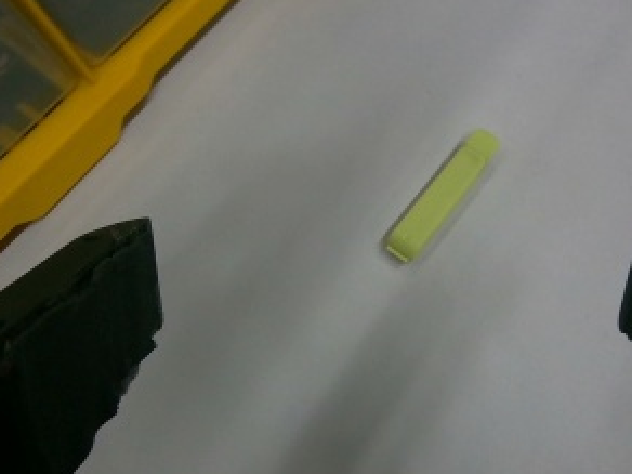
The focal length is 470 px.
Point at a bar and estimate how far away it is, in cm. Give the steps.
Location: (442, 193)
Endpoints: (394, 256), (492, 135)
Span in pixels = sqrt((492 - 394)^2 + (256 - 135)^2) = 156 px
Real span: about 6.9 cm
Depth = focal length * real span / span in pixels = 470 * 6.9 / 156 = 20.8 cm
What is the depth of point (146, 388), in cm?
18.1
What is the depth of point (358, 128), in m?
0.220
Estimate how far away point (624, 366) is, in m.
0.178
